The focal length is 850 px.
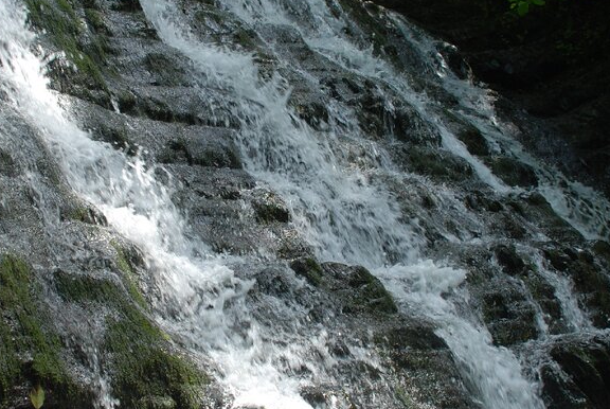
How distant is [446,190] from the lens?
8678 millimetres

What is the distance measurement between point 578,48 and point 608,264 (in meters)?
5.43

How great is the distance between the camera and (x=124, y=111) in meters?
7.49

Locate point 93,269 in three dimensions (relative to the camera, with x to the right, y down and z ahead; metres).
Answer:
(-1.26, 0.39, 5.05)

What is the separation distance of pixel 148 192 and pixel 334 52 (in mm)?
5461

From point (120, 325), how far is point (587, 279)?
4.68 metres

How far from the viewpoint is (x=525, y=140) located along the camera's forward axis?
1165 cm

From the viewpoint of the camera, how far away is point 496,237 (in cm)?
822

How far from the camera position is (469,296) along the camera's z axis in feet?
22.6

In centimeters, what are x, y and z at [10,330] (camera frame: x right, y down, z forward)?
(-153, 65, 435)

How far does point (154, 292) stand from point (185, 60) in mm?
3970

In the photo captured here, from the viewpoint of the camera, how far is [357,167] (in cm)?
841

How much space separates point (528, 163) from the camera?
36.2 ft

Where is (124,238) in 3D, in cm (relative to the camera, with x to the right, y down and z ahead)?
(-120, 23, 562)

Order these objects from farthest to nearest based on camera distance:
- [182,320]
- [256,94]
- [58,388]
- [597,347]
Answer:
1. [256,94]
2. [597,347]
3. [182,320]
4. [58,388]

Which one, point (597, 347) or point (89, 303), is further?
point (597, 347)

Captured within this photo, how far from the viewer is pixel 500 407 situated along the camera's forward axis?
6026mm

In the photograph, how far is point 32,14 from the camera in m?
7.71

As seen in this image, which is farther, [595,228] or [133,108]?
[595,228]

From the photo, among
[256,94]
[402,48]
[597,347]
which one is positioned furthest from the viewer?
[402,48]

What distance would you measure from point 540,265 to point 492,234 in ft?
2.17

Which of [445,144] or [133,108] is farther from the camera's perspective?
[445,144]

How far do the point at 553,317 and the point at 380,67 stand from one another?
566cm
